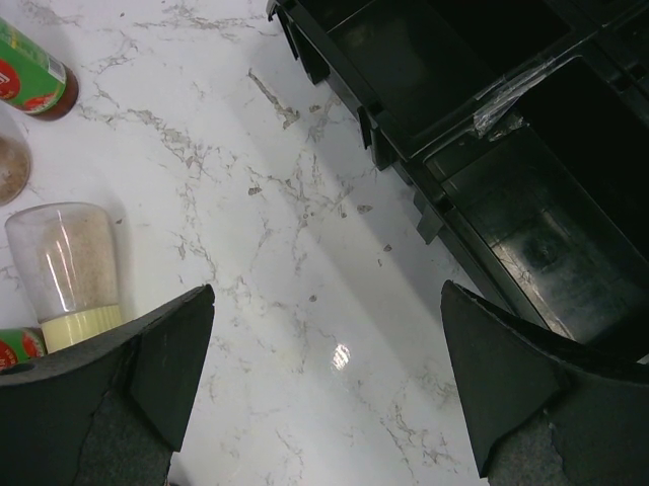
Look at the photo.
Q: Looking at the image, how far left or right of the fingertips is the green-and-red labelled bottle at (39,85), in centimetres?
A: left 22.5 centimetres
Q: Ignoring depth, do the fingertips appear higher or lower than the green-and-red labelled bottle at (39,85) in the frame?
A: lower
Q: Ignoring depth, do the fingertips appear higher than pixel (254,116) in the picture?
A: no
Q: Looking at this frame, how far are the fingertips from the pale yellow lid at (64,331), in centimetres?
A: about 21.1 centimetres
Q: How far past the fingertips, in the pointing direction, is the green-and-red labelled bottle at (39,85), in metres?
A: about 0.211 metres
